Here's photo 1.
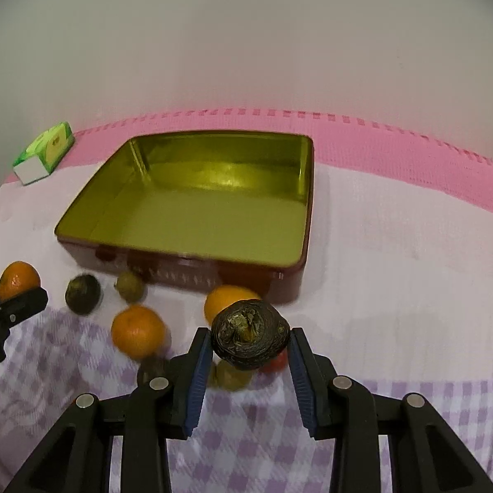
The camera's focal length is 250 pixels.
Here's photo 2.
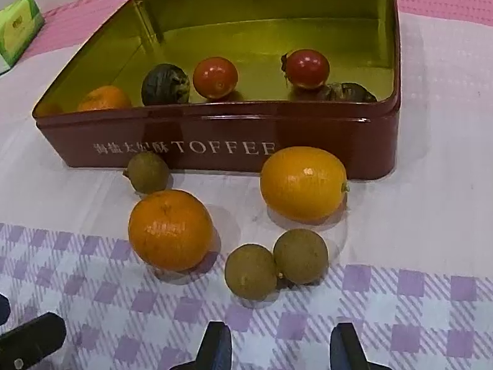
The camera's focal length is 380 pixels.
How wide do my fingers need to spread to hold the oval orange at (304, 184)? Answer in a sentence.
To grasp the oval orange at (304, 184), the gripper must open about 0.041 m.
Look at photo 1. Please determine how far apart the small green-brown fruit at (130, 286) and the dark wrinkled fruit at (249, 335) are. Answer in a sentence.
The distance of the small green-brown fruit at (130, 286) from the dark wrinkled fruit at (249, 335) is about 0.129 m.
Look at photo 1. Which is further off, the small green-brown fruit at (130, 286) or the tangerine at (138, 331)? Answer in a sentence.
Of the small green-brown fruit at (130, 286) and the tangerine at (138, 331), the camera is farther from the small green-brown fruit.
